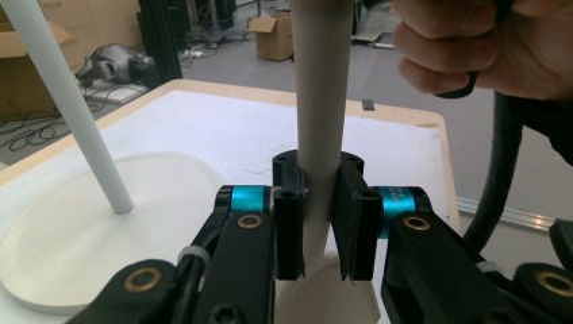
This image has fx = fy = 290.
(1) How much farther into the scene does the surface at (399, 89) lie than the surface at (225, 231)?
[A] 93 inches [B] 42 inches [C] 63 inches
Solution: [A] 93 inches
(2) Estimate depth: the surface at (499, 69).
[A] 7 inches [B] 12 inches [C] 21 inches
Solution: [A] 7 inches
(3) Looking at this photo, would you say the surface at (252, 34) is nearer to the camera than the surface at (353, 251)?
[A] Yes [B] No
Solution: [B] No
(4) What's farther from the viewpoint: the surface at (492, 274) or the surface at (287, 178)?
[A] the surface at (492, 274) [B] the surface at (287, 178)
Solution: [B] the surface at (287, 178)
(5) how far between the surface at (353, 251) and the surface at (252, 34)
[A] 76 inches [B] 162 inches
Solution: [B] 162 inches
